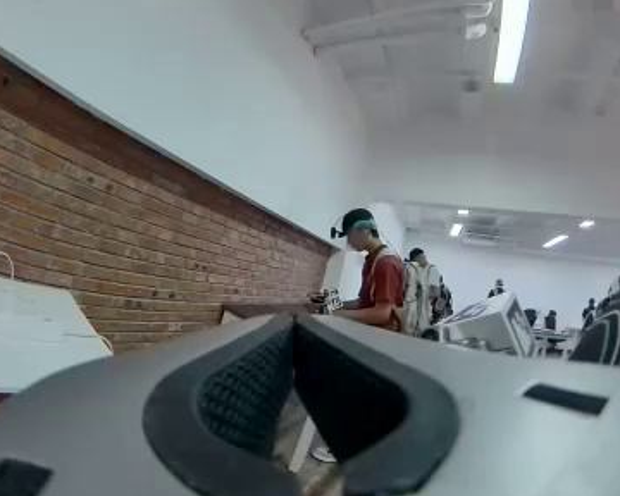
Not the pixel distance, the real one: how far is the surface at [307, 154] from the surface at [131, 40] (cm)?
147.4 cm

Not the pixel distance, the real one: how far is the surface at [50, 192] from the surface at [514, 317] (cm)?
123.8 cm

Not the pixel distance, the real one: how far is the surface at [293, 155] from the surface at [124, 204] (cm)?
119.6 cm

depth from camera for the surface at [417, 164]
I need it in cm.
292.8 cm

